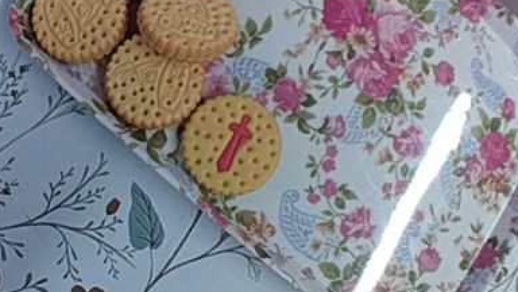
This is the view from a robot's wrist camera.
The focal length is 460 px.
Prompt: Give the depth of the floral tray relative to the camera. Measure in cm. No need to be exact.
Response: Approximately 24 cm.

Prompt: Width of the round golden cookie at (232, 139) please. Measure in cm. No need to be exact.
Response: Approximately 5 cm.

Prompt: How far away from the viewer does the round golden cookie at (232, 139) sit (cm)? No need to be exact.
Response: Approximately 22 cm.

Prompt: Please determine how far apart the round golden cookie at (232, 139) and the floral tray at (421, 125) are. Measure in cm. No need to be exact.
Response: Approximately 11 cm.

